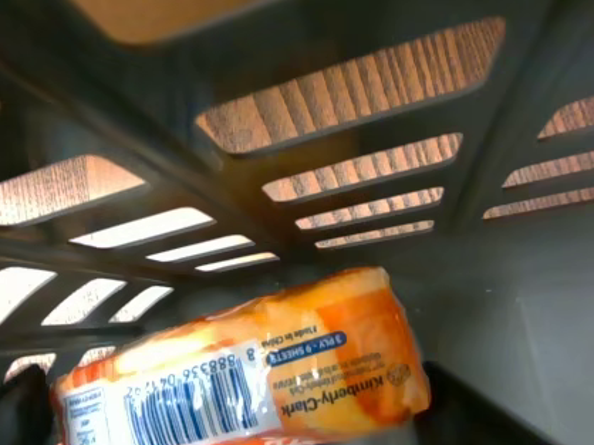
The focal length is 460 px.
[request] Looking at this photo, what's the depth of the packet near column 287, row 371? I need it in inches. A rough figure will do.
[reply] 3
[request] In the image, to point at the packet near column 287, row 371, up or down for the end effector?
[reply] up
